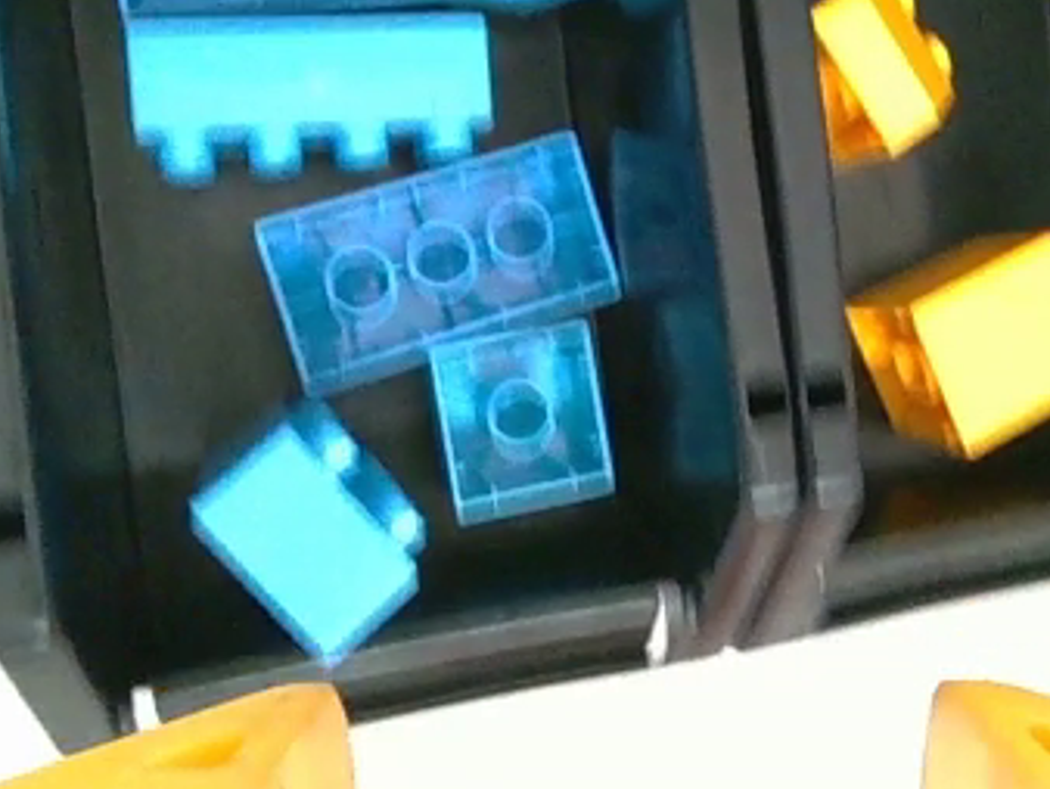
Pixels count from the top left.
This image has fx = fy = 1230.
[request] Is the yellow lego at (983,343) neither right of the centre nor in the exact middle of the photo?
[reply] no
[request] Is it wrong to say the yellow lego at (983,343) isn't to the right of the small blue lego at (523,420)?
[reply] yes
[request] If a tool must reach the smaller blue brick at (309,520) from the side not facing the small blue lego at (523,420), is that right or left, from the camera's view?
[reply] left
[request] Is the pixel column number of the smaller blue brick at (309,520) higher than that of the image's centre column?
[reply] no
